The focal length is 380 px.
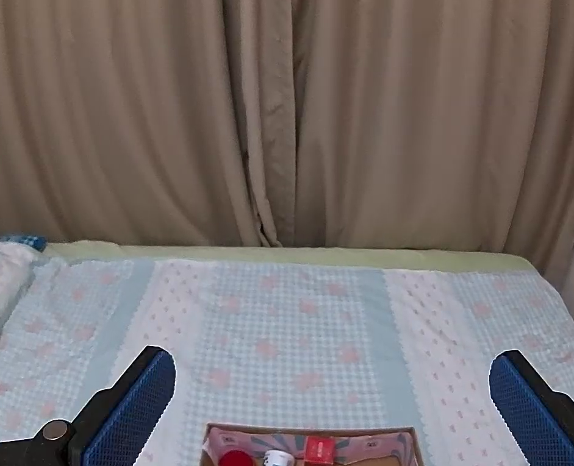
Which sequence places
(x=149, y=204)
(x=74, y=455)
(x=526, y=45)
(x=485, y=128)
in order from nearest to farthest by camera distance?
1. (x=74, y=455)
2. (x=526, y=45)
3. (x=485, y=128)
4. (x=149, y=204)

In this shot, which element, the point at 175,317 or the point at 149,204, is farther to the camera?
the point at 149,204

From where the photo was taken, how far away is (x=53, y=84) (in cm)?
80.7

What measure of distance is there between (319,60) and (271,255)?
1.632ft

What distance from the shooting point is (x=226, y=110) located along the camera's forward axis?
0.842 metres

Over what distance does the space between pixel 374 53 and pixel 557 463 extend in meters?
0.849

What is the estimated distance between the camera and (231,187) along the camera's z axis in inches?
36.49

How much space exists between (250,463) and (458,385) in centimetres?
40.4

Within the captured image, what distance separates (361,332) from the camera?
0.738 m

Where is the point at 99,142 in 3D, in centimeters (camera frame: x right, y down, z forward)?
(-50.6, -24.3, 89.6)

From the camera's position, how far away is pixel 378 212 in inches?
36.74

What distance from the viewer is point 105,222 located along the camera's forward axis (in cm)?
99.0

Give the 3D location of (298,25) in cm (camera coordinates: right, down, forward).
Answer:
(1.4, -47.7, 77.4)

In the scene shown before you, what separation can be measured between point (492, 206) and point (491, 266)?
16.7 centimetres

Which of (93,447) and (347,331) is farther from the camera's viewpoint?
(347,331)

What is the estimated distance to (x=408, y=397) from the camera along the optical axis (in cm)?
59.8

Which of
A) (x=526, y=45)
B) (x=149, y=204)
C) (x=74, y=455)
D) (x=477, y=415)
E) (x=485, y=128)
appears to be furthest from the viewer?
(x=149, y=204)

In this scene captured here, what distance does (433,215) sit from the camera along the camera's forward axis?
0.914 m

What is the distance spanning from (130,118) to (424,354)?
861 mm

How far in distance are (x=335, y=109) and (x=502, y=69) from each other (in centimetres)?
42.0

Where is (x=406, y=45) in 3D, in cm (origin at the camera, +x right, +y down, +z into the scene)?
(25.0, -41.6, 72.4)

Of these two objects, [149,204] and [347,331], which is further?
[149,204]

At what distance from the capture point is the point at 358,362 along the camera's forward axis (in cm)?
67.3
